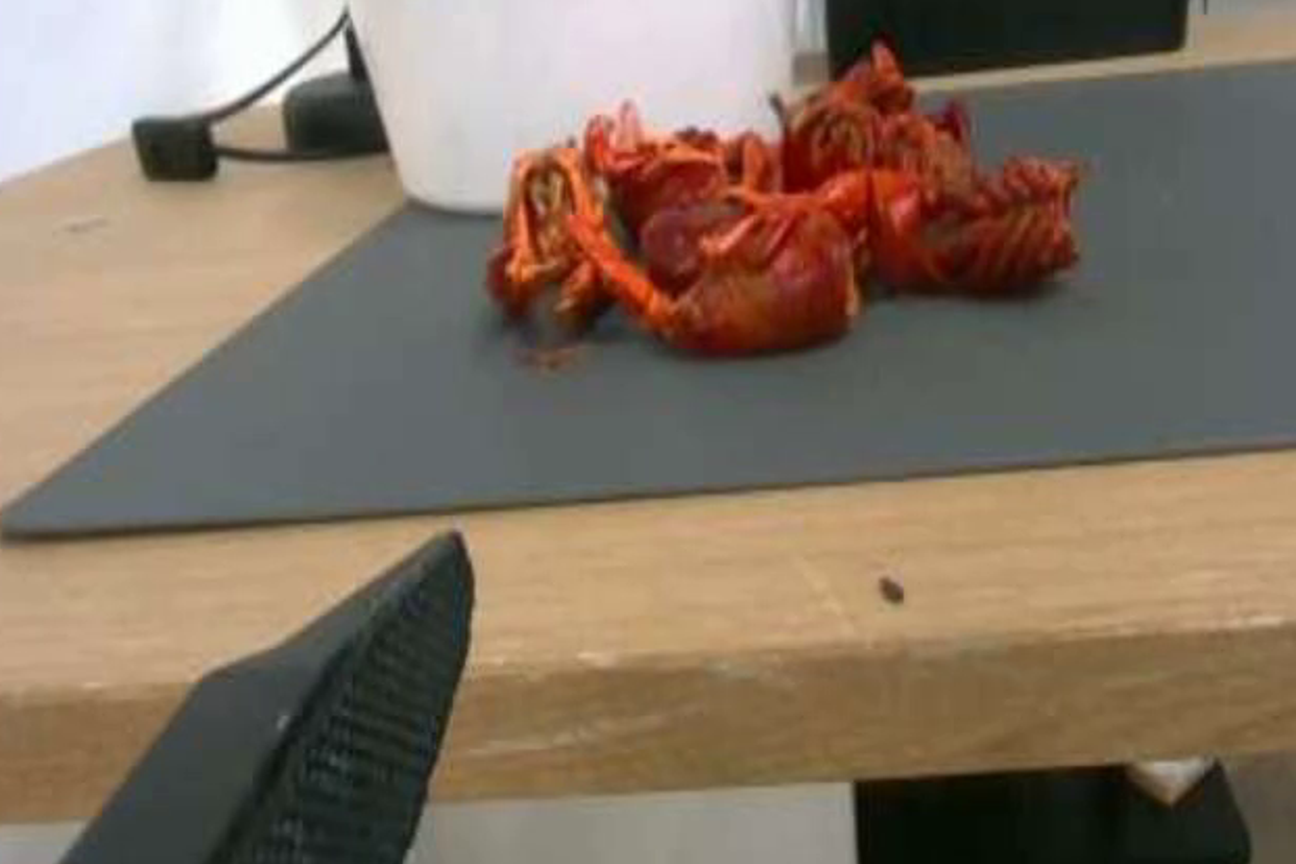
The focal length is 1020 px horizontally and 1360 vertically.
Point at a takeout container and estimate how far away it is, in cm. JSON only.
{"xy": [514, 21], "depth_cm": 39.5}
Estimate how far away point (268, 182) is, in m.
0.555
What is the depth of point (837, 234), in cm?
27.5
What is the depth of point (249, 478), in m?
0.251
